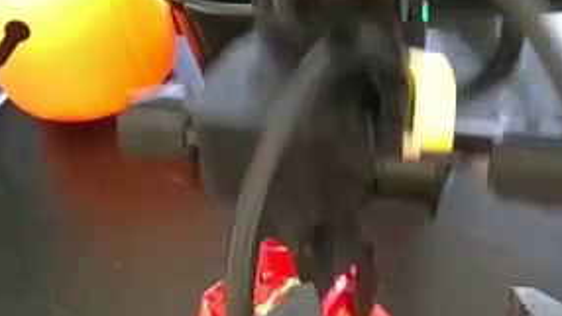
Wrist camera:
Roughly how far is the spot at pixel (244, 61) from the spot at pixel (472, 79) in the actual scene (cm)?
33.7
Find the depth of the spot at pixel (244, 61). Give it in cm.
21.4
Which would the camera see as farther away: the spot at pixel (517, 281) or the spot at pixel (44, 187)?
spot at pixel (44, 187)
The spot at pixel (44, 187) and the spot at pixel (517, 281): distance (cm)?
35.7
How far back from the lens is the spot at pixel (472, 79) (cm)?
50.6
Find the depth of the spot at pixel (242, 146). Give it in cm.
20.2
